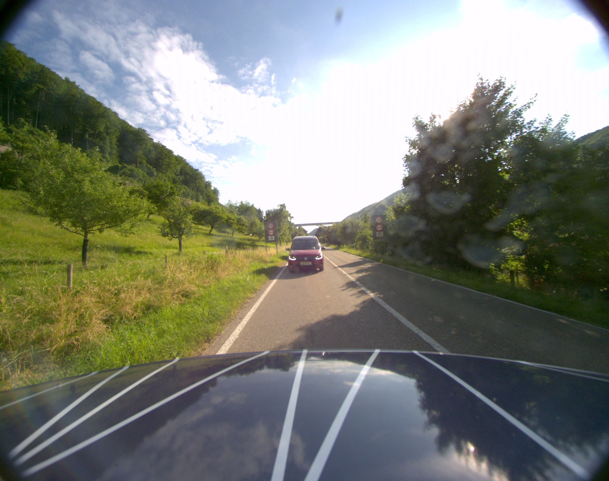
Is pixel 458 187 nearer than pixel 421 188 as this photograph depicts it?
Yes

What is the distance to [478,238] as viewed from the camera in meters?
9.18

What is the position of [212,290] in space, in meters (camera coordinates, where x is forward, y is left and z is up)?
(6.60, 2.88, -1.48)

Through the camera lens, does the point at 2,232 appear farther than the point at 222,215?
No

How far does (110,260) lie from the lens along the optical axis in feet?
40.5

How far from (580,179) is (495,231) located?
14.2ft

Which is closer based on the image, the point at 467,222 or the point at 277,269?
the point at 467,222

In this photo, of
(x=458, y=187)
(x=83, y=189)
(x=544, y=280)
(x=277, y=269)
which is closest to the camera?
(x=544, y=280)

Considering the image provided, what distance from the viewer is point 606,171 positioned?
5755mm

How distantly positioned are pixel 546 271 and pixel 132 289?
12.1 m

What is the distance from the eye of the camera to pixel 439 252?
10.9m

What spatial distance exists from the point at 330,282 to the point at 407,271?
4274mm

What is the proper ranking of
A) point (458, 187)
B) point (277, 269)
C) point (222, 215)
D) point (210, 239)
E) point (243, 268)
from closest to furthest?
point (458, 187) → point (243, 268) → point (277, 269) → point (210, 239) → point (222, 215)

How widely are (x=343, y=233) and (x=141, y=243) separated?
30344 millimetres

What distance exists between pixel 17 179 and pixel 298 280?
145ft

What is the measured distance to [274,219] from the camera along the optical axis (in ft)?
138

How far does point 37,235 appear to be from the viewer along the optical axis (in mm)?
15026

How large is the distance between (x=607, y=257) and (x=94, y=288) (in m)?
12.1

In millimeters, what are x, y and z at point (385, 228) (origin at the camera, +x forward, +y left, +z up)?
(17513, -6531, 1206)

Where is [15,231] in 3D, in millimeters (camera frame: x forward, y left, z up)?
(14669, 19874, 803)

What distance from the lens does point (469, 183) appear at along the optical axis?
27.8 feet

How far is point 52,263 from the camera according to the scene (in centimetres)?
970

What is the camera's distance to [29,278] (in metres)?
7.19
